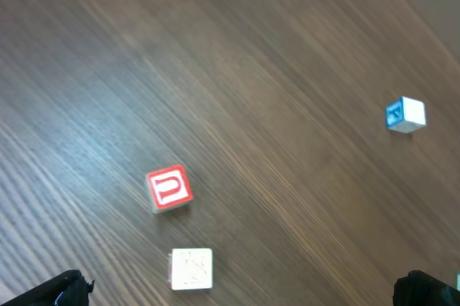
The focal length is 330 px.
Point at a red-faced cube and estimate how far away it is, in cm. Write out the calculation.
Pixel: (168, 183)
Edge pixels: (150, 193), (189, 183)
Size in pixels = √((189 − 150)² + (193 − 183)²) = 40 px
Real size ≈ 3.1 cm
Depth = focal length × real size ÷ size in pixels = 330 × 3.1 ÷ 40 = 25.6 cm
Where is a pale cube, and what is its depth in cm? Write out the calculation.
Pixel: (406, 111)
Edge pixels: (405, 97), (405, 132)
Size in pixels = 132 − 97 = 35 px
Real size ≈ 4.1 cm
Depth = focal length × real size ÷ size in pixels = 330 × 4.1 ÷ 35 = 38.7 cm
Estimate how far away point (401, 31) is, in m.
0.444
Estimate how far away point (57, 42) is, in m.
0.287
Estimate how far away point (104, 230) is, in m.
0.262
